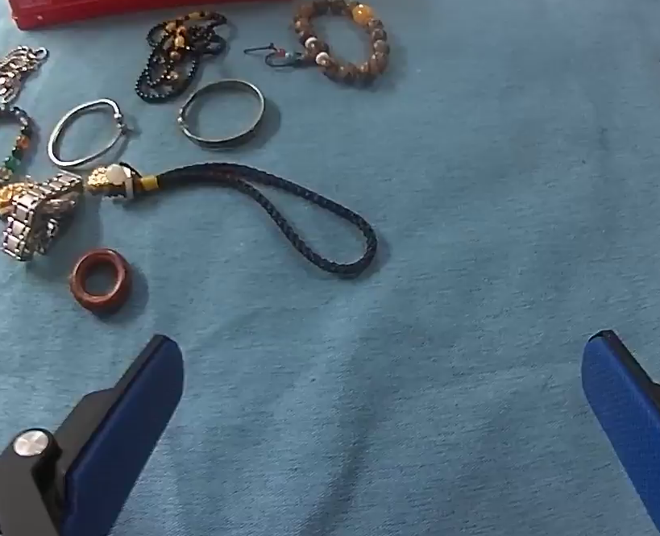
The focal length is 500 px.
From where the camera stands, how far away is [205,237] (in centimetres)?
22.1

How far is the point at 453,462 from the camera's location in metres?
0.175

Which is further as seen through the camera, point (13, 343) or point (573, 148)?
point (573, 148)

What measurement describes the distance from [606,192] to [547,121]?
56mm

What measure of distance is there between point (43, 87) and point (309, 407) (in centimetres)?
26.2

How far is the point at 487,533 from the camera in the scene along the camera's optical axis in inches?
6.30

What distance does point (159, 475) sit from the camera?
0.561 ft

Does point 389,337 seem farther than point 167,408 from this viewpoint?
Yes

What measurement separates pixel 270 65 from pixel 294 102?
37 mm

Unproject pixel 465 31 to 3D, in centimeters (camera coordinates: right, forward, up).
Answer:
(9.1, 29.9, 16.0)

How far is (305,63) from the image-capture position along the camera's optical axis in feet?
0.916

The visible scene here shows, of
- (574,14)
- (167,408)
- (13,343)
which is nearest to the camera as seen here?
(167,408)

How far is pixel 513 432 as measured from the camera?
0.179 metres

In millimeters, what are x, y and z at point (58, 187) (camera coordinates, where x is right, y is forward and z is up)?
(-135, 217, 35)

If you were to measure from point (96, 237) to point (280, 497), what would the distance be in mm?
144

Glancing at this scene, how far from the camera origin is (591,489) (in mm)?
165

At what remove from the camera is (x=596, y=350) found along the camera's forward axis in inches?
4.08

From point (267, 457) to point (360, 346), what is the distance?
0.058 meters

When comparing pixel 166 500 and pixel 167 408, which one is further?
pixel 166 500

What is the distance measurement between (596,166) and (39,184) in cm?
29.7

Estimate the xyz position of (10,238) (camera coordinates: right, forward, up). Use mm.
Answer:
(-155, 203, 8)

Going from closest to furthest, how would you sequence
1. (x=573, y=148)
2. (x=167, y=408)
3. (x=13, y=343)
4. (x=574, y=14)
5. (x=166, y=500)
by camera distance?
(x=167, y=408) < (x=166, y=500) < (x=13, y=343) < (x=573, y=148) < (x=574, y=14)

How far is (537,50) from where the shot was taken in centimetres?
29.1
